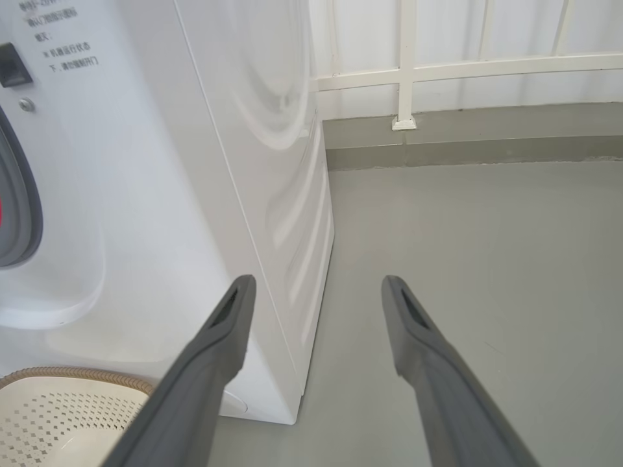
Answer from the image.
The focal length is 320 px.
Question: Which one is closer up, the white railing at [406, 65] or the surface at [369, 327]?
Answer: surface at [369, 327]

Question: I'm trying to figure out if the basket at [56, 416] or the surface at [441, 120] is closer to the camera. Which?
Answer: basket at [56, 416]

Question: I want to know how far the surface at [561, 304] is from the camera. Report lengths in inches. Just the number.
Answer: 21.8

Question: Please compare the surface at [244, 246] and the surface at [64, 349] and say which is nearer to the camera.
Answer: surface at [244, 246]

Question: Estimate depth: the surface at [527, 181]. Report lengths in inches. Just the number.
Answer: 34.7

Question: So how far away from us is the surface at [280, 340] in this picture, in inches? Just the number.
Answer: 14.1

